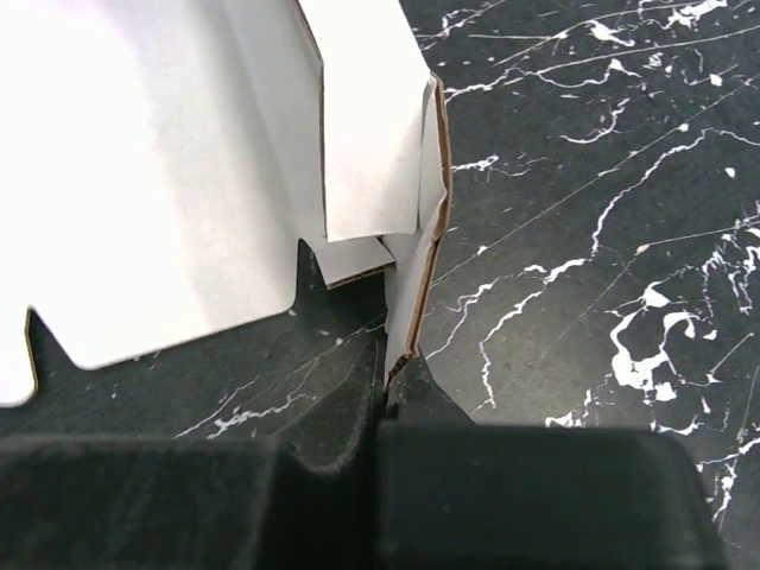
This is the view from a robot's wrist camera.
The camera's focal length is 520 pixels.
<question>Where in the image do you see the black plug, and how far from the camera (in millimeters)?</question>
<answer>I can't answer that: there isn't a black plug in the photo.</answer>
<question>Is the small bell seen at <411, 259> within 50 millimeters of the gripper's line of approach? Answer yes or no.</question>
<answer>I don't see any small bell in this image.</answer>
